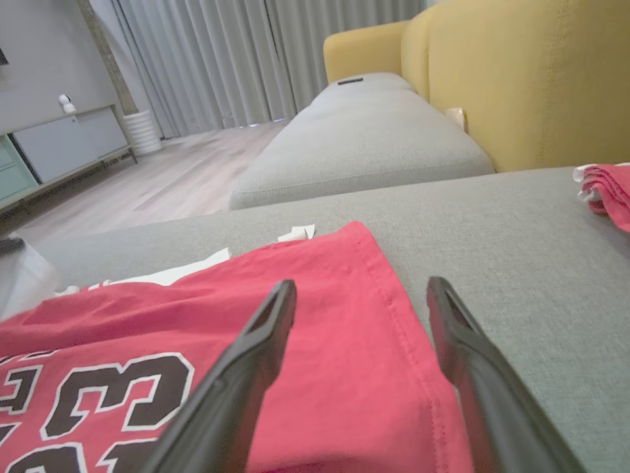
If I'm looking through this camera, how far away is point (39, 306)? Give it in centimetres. 24.9 centimetres
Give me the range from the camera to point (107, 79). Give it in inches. 131.1 inches
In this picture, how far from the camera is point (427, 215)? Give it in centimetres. 32.3 centimetres
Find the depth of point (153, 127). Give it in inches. 135.3 inches
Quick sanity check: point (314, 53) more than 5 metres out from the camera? nope
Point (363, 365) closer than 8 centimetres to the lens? nope
